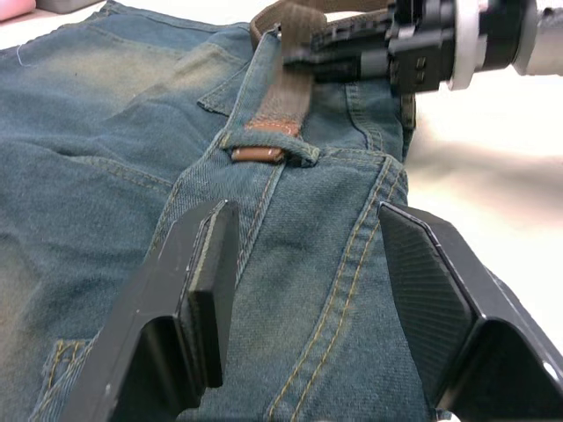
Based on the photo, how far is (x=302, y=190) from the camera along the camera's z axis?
0.186m

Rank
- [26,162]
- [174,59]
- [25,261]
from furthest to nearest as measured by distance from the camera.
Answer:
[174,59] → [26,162] → [25,261]

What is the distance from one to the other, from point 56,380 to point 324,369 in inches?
3.89

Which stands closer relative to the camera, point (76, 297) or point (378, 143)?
point (76, 297)

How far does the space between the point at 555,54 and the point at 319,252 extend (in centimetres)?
17.4

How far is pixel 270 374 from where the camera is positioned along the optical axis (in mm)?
130

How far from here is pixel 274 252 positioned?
0.543ft

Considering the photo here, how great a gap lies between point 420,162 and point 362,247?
110 millimetres

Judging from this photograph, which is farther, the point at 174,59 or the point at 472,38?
the point at 174,59

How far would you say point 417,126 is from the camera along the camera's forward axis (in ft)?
0.902

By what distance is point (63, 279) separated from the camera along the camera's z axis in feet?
0.509

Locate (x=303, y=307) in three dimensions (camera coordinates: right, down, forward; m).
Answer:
(0.010, 0.042, 0.150)

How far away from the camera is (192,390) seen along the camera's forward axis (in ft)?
0.207

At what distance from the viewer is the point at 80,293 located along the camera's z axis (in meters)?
0.149

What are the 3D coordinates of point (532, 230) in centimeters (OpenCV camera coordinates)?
(14.7, 1.1, 19.8)

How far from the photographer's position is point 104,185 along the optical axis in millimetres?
195

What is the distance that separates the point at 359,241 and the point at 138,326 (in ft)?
0.424

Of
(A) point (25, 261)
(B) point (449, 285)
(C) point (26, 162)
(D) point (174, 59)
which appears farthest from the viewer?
(D) point (174, 59)

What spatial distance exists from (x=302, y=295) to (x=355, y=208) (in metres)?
0.053

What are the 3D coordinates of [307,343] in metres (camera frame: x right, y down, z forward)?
(0.011, 0.053, 0.139)

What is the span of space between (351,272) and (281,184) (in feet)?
0.201

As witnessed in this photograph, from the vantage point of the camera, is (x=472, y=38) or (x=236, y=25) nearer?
(x=472, y=38)

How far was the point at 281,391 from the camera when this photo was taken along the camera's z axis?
0.127m
